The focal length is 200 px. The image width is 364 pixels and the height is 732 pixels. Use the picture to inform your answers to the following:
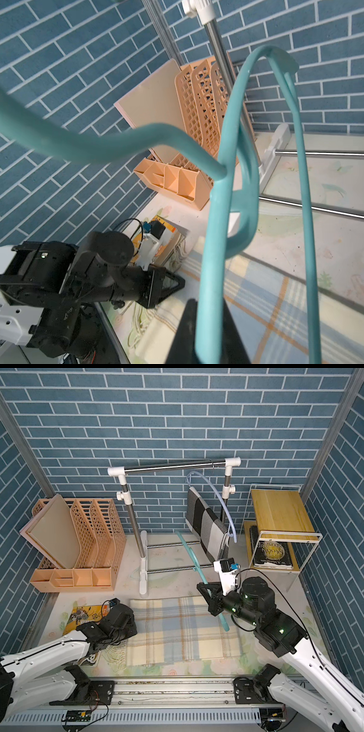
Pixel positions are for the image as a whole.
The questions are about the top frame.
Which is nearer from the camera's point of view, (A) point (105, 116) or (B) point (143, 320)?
(B) point (143, 320)

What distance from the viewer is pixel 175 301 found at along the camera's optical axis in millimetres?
428

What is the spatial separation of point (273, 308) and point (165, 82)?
647mm

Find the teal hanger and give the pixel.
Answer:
[225, 176]

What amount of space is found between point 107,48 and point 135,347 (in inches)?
29.90

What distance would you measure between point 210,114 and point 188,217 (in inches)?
12.22

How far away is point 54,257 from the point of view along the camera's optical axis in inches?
12.29

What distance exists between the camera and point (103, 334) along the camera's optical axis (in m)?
0.470

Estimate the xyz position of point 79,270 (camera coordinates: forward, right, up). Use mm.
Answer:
(305, -146, -119)

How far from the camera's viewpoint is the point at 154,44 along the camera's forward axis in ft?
2.490

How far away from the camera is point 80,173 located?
2.280 feet

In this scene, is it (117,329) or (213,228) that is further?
(117,329)

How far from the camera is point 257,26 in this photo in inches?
21.08

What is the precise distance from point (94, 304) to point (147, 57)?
743mm

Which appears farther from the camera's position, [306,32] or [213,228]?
[306,32]

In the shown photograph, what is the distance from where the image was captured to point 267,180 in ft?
1.798

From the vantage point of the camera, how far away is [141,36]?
0.728 meters

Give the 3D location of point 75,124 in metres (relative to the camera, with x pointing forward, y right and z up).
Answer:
(0.664, -0.320, 0.162)
